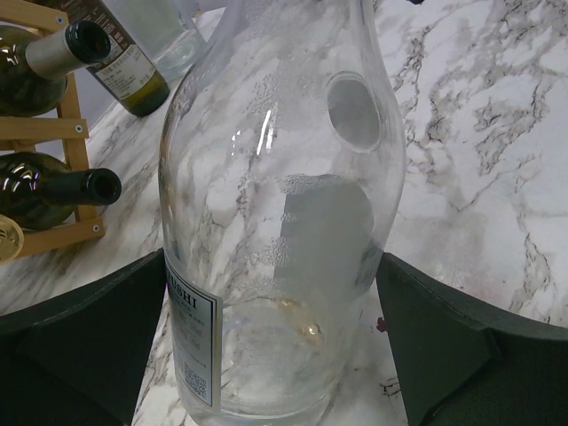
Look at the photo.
**Question:** Of the two upright gridlines in a rule-of-thirds overlay, which one, right or left, is closer to the dark-necked bottle at (42, 191)?
**Answer:** Left.

**Question:** If each object's y is its pixel distance from the top edge of the image, which is nearer zero, the dark-necked bottle at (42, 191) or the slat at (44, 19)?
**Answer:** The slat.

**Question:** If grasping right here misses the slat, was the gripper too far to the right or left in the camera view?
**Answer:** Right.

**Question:** Moving your eyes downward from the top of the picture, which do you hit first: the slat or the dark-necked bottle at (42, 191)?
**Answer:** The slat.

**Question:** If the gripper pushed the slat sideways away from itself, which way would the slat slide, left or right, from the camera's view?
**Answer:** Left.

**Question:** If this photo were flipped vertically, which side would the dark-necked bottle at (42, 191) be on, left or right?
**Answer:** Left.

